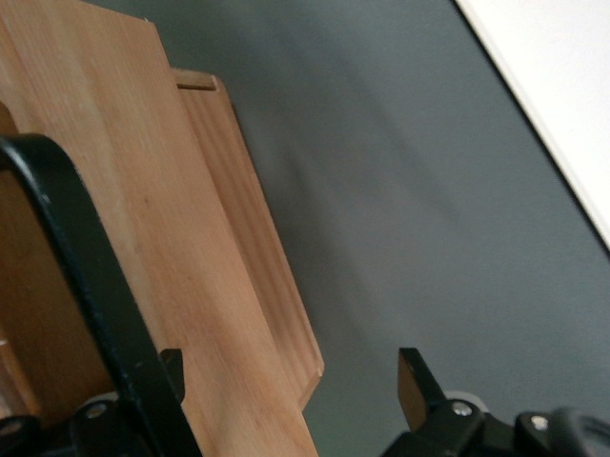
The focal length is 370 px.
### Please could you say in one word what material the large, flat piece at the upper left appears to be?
Wood

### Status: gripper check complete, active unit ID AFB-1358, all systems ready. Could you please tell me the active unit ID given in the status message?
AFB-1358

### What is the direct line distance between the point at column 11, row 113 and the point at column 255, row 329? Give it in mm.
about 147 mm

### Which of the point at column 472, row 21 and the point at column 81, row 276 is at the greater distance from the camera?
the point at column 472, row 21

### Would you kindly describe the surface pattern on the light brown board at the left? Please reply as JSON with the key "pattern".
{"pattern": "wood grain"}

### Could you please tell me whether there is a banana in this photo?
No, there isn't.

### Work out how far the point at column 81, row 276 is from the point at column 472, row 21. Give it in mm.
about 314 mm

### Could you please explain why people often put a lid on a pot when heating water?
A lid keeps the heat in, so the water boils sooner and uses less energy.

